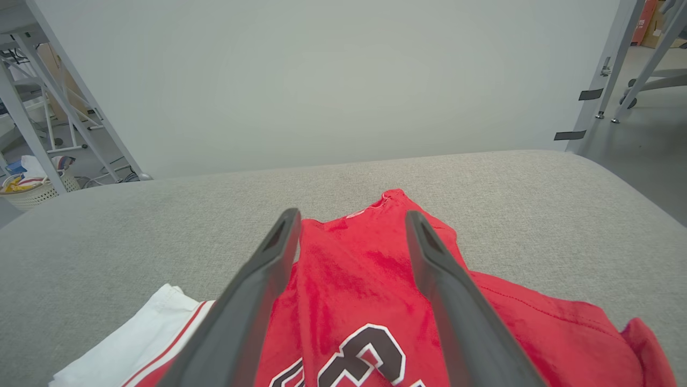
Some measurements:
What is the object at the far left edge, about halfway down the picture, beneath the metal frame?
A pale basket with items in it

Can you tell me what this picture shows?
Two dark gripper fingers reach over a crumpled garment lying on a grey surface, with a plain pale panel behind it and metal-framed furniture in the background.

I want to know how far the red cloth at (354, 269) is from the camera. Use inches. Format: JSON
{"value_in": 9.7}

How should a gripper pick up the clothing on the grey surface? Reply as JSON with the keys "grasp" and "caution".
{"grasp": "Close the fingers on a raised fold of the fabric and lift slowly", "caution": "The cloth is soft and bunched up, so it may slip or drag; avoid pressing hard into the surface beneath"}

